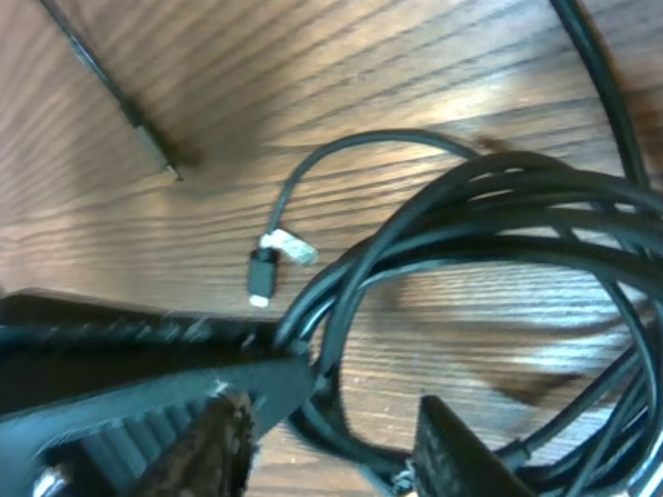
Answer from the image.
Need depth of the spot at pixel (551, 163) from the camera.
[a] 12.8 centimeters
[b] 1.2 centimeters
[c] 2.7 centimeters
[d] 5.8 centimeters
[a] 12.8 centimeters
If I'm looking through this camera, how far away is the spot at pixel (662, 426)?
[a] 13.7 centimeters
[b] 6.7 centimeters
[a] 13.7 centimeters
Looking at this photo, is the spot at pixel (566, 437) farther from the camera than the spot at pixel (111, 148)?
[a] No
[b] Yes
[a] No
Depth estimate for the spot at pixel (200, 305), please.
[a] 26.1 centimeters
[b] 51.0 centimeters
[a] 26.1 centimeters
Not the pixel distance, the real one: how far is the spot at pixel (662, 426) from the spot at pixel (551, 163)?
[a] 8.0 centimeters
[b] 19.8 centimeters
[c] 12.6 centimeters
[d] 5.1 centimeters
[a] 8.0 centimeters
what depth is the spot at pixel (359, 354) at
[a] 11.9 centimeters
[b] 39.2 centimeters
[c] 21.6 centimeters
[c] 21.6 centimeters
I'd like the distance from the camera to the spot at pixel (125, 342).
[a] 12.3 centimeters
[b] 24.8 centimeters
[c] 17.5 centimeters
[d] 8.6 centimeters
[a] 12.3 centimeters
